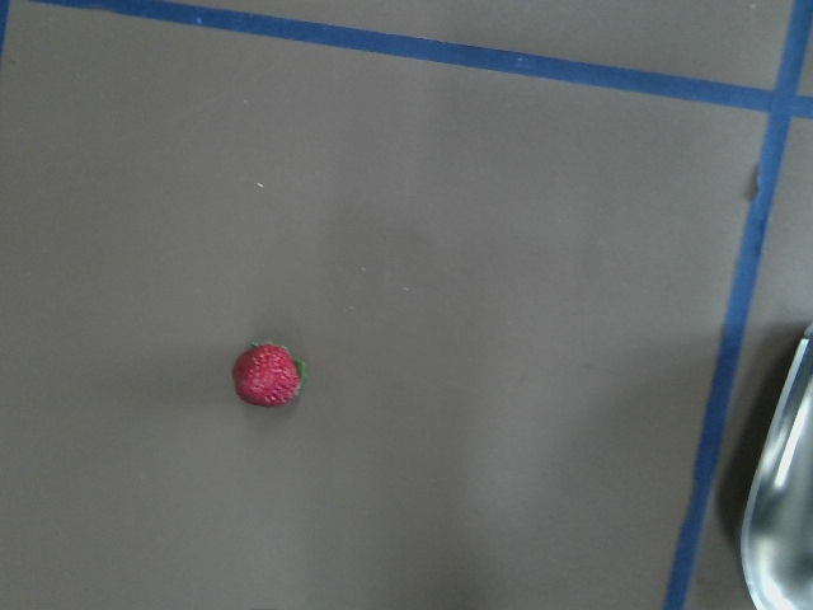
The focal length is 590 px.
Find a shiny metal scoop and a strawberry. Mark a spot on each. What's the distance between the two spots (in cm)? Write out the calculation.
Shiny metal scoop: at (778, 524), depth ≈ 26.2 cm
Strawberry: at (267, 375), depth ≈ 27.8 cm
Gap in the image plane ≈ 24.1 cm
Depth gap = 27.8 - 26.2 = 1.6 cm
Total distance = √(gap in the image plane² + depth gap²) = √(24.1² + 1.6²) = 24.2 cm
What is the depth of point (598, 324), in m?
0.285
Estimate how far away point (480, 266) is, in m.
0.289
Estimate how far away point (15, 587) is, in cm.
32.3
